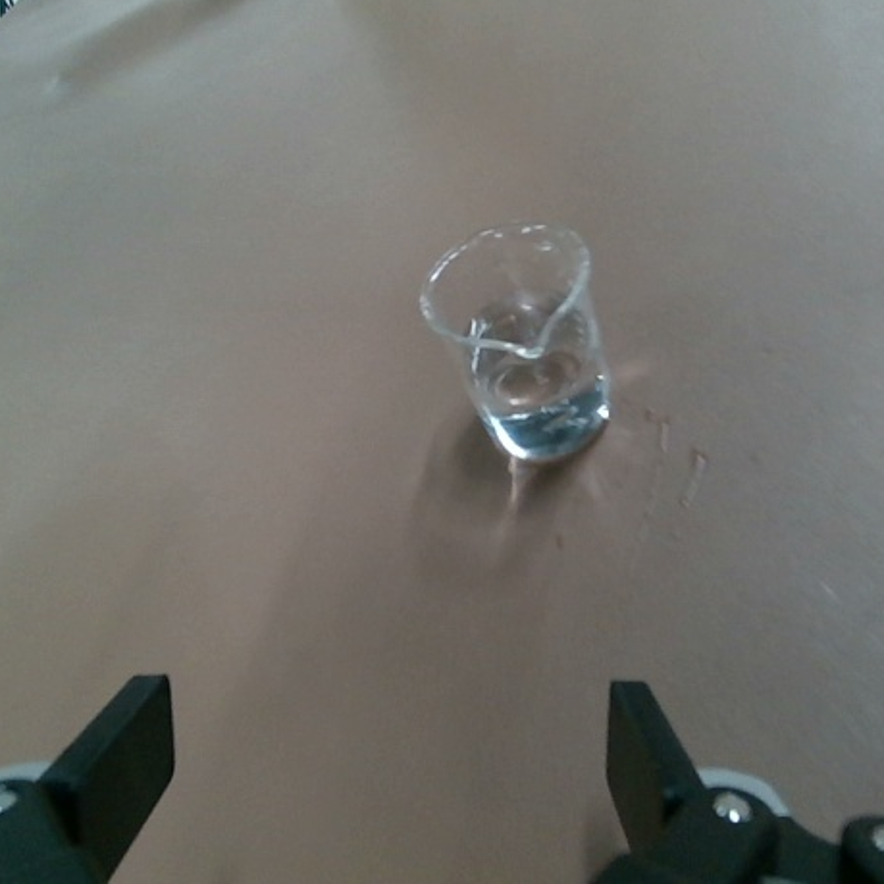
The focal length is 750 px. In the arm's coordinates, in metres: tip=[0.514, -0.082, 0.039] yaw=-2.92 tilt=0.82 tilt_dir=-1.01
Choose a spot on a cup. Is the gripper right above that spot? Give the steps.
Cup: at (532, 403)
Where the gripper would land: (462, 743)
Error right in the picture ~ 0.032 m
Error up in the picture ~ 0.091 m
Picture right, in the arm's axes = (cos(yaw), sin(yaw)) = (cos(-2.92), sin(-2.92)) = (-0.976, -0.220)
Picture up, in the arm's axes = (-sin(yaw), cos(yaw)) = (0.220, -0.976)
Move = error right * picture right + error up * picture up = 0.032 * (-0.976, -0.220) + 0.091 * (0.220, -0.976) = (-0.011, -0.096) m
Goal = tip + move = (0.514, -0.082) + (-0.011, -0.096) = (0.503, -0.178) m
Distance to move = sqrt((-0.011)**2 + (-0.096)**2) = 0.097 m
Lined up (within 0.02 m)? 0.097 >= 0.02, so no
